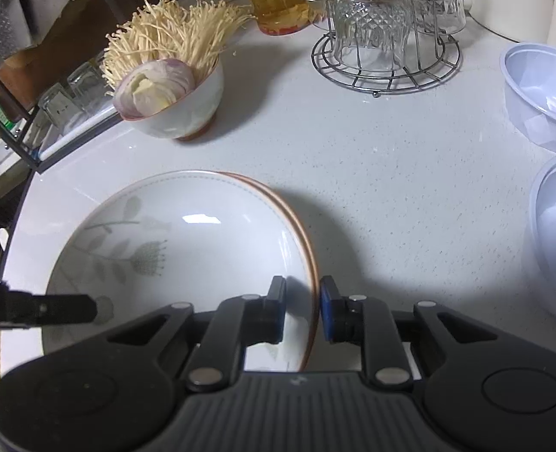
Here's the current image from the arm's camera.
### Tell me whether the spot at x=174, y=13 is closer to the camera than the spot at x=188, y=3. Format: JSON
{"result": true}

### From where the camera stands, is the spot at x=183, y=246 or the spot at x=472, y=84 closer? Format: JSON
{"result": "spot at x=183, y=246"}

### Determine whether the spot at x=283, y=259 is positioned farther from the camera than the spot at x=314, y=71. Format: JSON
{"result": false}

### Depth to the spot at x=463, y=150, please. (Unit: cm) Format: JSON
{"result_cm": 21.8}

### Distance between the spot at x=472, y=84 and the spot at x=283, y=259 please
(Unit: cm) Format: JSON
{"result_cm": 25.5}

